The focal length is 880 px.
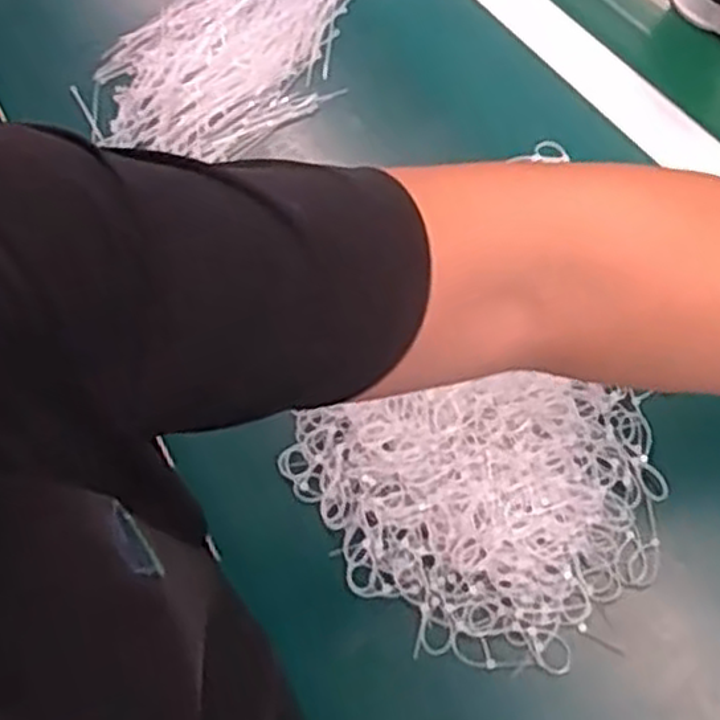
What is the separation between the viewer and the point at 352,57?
628mm

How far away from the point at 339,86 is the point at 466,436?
0.29 metres

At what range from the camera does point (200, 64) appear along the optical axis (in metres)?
0.64

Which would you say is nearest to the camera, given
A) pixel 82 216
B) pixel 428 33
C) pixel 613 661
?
pixel 82 216

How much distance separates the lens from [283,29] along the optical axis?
0.64m

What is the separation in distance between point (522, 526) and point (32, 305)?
0.28 m

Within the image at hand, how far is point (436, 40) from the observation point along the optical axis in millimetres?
613

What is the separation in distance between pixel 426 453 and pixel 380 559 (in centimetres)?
5.6

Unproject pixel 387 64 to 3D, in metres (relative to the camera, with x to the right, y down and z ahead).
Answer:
(0.019, -0.215, 0.615)

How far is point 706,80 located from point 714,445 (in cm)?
30.2

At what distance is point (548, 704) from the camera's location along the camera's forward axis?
0.44 metres

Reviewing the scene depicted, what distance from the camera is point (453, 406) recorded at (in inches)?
18.57

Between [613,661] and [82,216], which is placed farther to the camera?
[613,661]

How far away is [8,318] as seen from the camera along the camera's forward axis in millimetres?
240

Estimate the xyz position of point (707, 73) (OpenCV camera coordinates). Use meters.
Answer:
(0.262, -0.214, 0.617)

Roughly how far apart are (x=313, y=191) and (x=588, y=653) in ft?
0.88

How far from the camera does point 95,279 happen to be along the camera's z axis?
25.4 cm

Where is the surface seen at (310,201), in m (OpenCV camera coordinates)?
(-0.016, -0.054, 0.296)

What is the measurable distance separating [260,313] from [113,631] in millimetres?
96

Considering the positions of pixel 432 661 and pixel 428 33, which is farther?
pixel 428 33

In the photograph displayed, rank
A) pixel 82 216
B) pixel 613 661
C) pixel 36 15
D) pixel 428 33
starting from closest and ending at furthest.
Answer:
pixel 82 216, pixel 613 661, pixel 428 33, pixel 36 15

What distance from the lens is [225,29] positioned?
652mm
